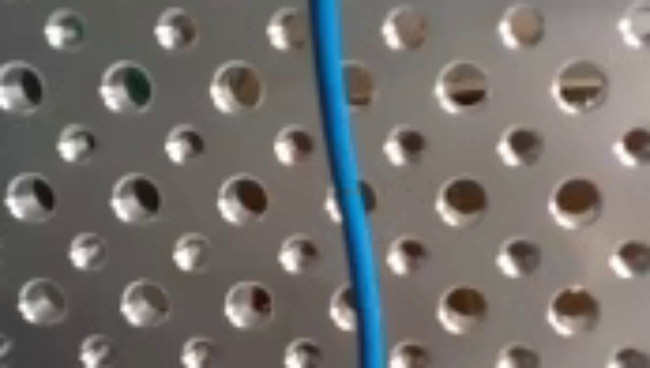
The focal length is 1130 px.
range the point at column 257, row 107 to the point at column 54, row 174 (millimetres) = 41
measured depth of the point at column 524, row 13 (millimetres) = 197
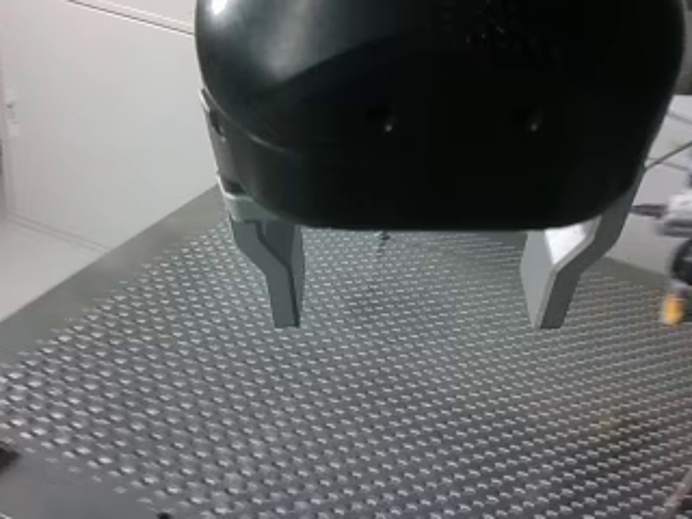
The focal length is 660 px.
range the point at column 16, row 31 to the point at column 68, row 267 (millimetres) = 627
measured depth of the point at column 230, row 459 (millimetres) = 526
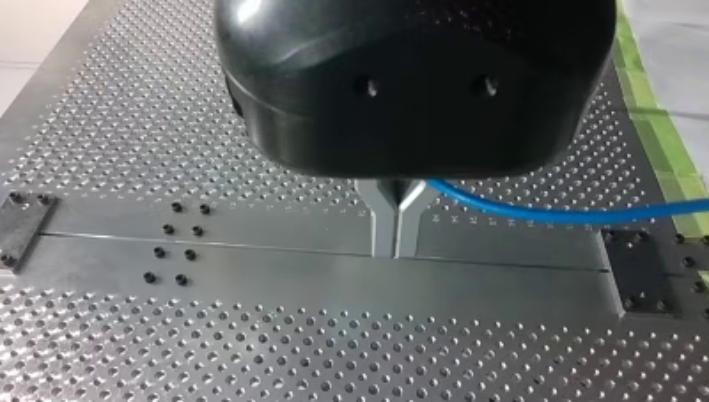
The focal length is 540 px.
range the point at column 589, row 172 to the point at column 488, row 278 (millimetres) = 205
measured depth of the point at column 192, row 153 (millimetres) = 634
